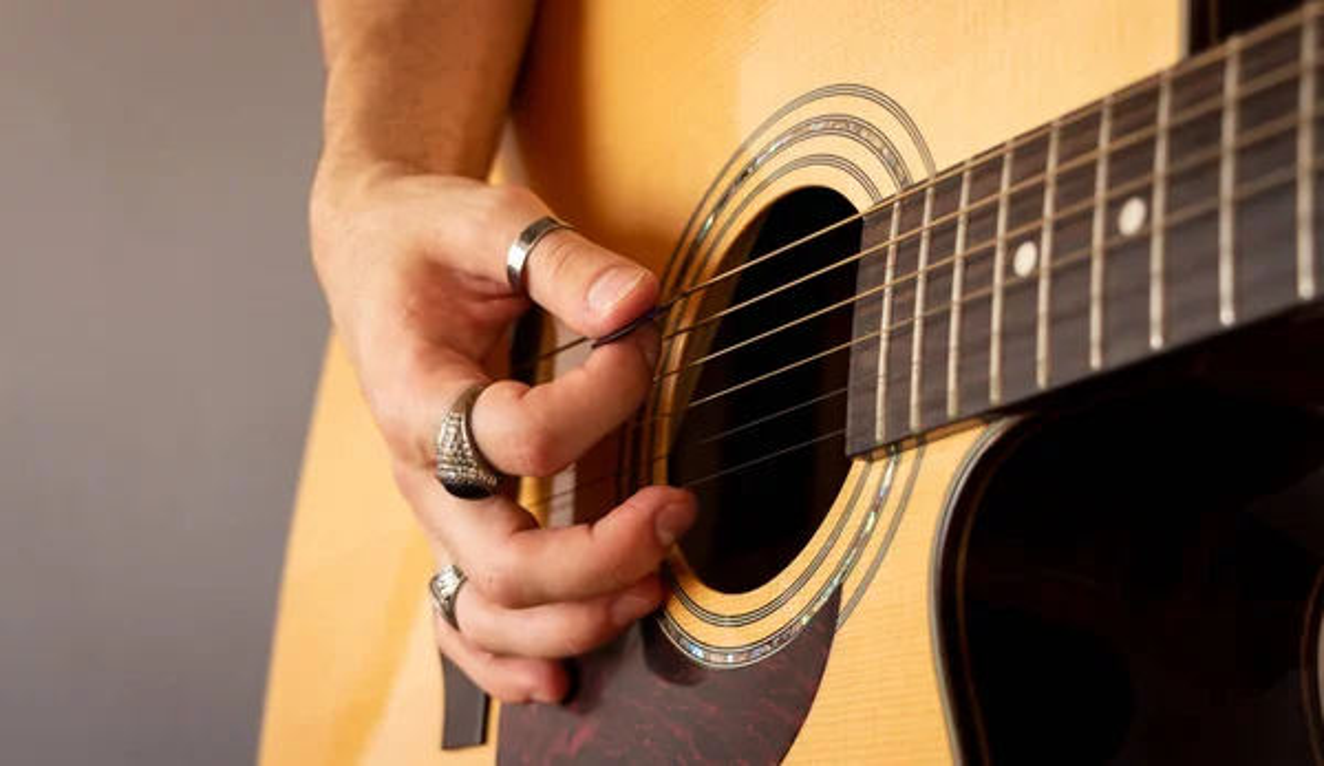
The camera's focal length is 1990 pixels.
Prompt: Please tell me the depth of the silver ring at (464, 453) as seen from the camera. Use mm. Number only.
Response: 479

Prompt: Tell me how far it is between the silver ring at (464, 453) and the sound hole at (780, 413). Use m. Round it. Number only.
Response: 0.08

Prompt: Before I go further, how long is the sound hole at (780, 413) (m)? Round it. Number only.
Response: 0.10

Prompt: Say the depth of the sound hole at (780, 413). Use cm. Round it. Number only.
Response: 45

